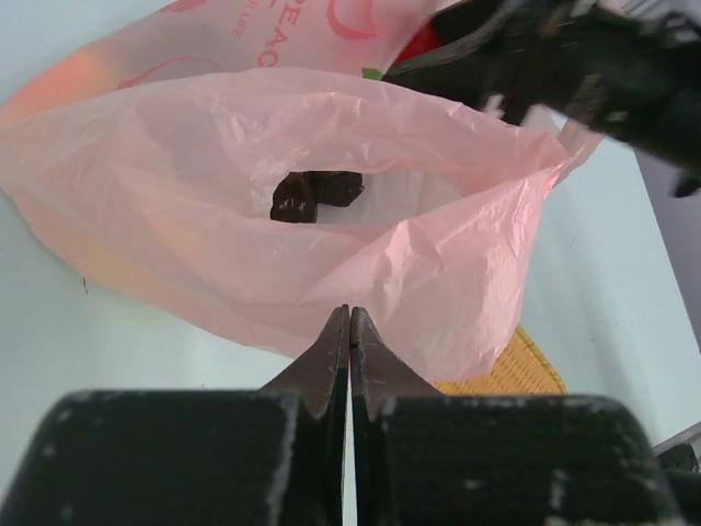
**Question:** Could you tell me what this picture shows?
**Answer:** A wrist-camera view shows dark gripper fingers in front of an open pink plastic bag with dark, shiny items inside, on a pale surface, with another dark mechanical arm reaching in at the upper right.

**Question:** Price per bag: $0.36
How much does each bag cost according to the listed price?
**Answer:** Each bag costs $0.36.

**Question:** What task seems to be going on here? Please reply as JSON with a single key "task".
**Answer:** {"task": "handling an open plastic bag with robot grippers, apparently to put items in or take them out"}

**Question:** Depth difference? the bag wall located at x=65, y=82 vs. the spot at pixel x=177, y=143.
**Answer:** 8.6 centimetres

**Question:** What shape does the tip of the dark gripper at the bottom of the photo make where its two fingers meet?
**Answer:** The two fingers taper together into a pointed, triangular tip.

**Question:** Depth estimate for the spot at pixel x=157, y=496, please.
**Answer:** 2.9 centimetres

